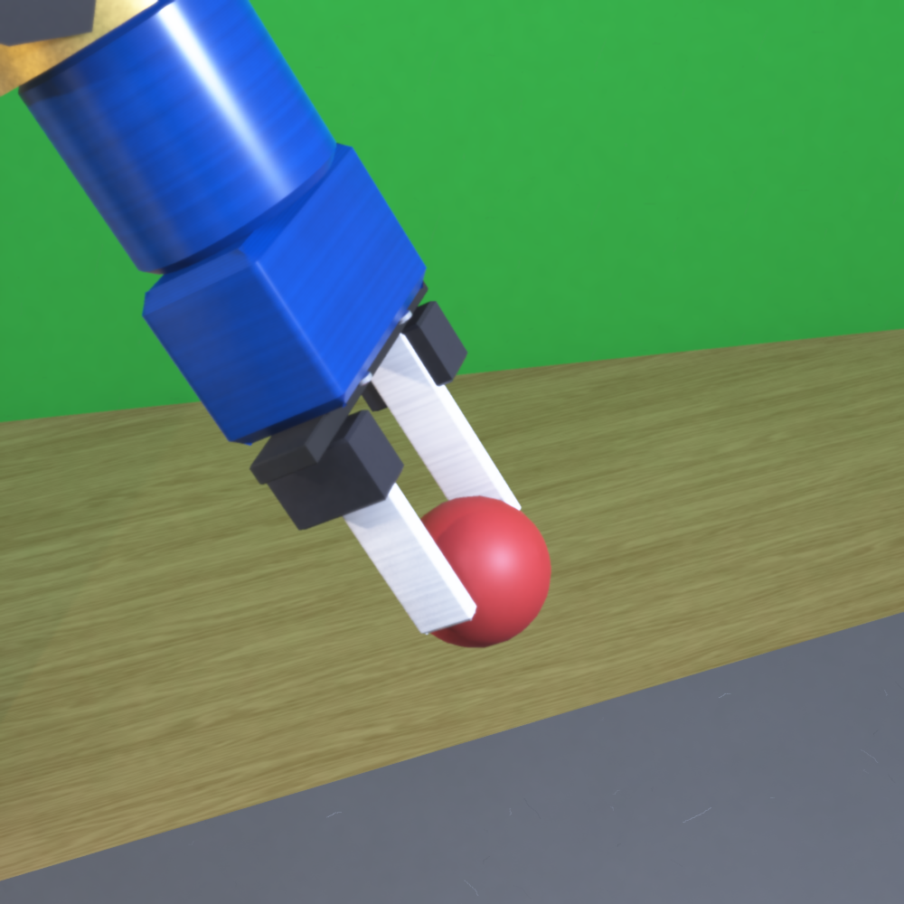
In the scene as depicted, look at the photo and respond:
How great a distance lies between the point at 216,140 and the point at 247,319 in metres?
0.043

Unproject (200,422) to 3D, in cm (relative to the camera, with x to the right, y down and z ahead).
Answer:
(-42.7, -5.0, 301.6)

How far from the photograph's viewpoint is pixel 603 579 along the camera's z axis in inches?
101.69

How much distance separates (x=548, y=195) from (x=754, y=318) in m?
0.478

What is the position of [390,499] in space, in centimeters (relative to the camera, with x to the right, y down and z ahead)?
(-1.6, 1.2, 46.1)

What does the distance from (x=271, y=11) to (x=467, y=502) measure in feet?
7.927

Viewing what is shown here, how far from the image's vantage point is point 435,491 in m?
2.807

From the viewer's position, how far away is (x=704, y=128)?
303.7 centimetres

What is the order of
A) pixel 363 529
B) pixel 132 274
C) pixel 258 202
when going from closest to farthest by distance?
pixel 258 202, pixel 363 529, pixel 132 274

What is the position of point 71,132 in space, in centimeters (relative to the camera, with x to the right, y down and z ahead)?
(-9.1, -7.7, 42.7)

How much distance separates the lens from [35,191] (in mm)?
2845

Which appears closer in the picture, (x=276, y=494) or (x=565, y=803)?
(x=276, y=494)

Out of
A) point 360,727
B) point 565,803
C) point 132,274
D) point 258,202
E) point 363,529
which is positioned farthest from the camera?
point 132,274

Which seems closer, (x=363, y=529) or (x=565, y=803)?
(x=363, y=529)

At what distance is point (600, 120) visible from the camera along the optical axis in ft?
9.809

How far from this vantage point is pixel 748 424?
117.82 inches

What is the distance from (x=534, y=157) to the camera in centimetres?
299.7

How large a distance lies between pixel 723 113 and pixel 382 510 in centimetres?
267.8

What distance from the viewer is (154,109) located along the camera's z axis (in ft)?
1.372

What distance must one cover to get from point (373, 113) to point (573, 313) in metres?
0.526

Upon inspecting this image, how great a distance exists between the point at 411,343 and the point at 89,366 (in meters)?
2.590

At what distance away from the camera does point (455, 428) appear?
1.651ft

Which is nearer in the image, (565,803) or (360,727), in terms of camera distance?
(565,803)
